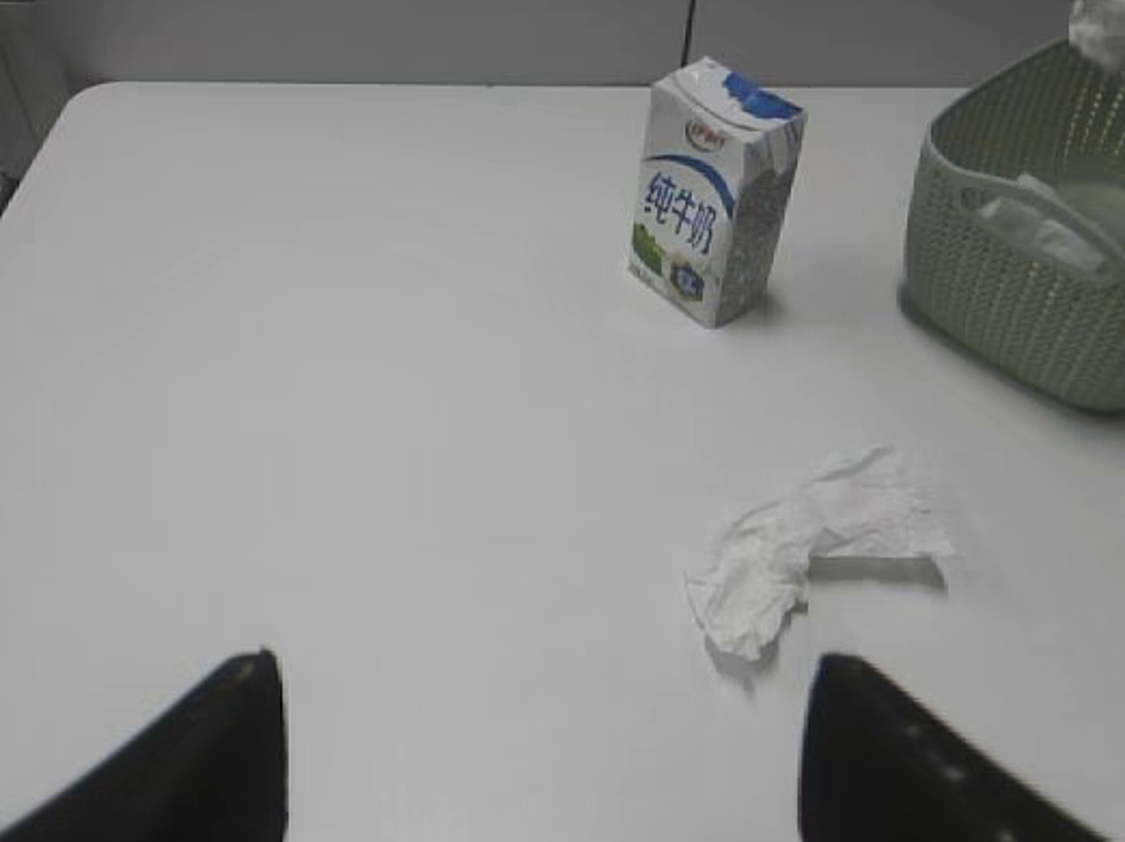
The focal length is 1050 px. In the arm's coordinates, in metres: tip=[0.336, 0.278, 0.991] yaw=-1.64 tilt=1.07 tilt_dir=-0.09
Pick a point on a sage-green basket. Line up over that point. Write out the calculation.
Sage-green basket: at (1108, 334)
Going straight down, the gripper lands: below the image
Error right in the image ≈ 0.249 m
Error up in the image ≈ 0.280 m
Image right, in the arm's axes = (cos(yaw), sin(yaw)) = (cos(-1.64), sin(-1.64)) = (-0.069, -0.998)
Image up, in the arm's axes = (-sin(yaw), cos(yaw)) = (0.998, -0.069)
Move = error right * image right + error up * image up = 0.249 * (-0.069, -0.998) + 0.280 * (0.998, -0.069) = (0.262, -0.268) m
Goal = tip + move = (0.336, 0.278) + (0.262, -0.268) = (0.598, 0.010) m
Distance to move = sqrt(0.262^2 + (-0.268)^2) = 0.375 m
Already lined up (within 0.02 m)? 0.375 >= 0.02, so no
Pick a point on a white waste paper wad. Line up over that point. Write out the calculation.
White waste paper wad: at (858, 507)
Going straight down, the gripper lands: below the image
Error right in the image ≈ 0.142 m
Error up in the image ≈ 0.212 m
Image right, in the arm's axes = (cos(yaw), sin(yaw)) = (cos(-1.64), sin(-1.64)) = (-0.069, -0.998)
Image up, in the arm's axes = (-sin(yaw), cos(yaw)) = (0.998, -0.069)
Move = error right * image right + error up * image up = 0.142 * (-0.069, -0.998) + 0.212 * (0.998, -0.069) = (0.202, -0.156) m
Goal = tip + move = (0.336, 0.278) + (0.202, -0.156) = (0.538, 0.122) m
Distance to move = sqrt(0.202^2 + (-0.156)^2) = 0.255 m
Already lined up (within 0.02 m)? 0.255 >= 0.02, so no
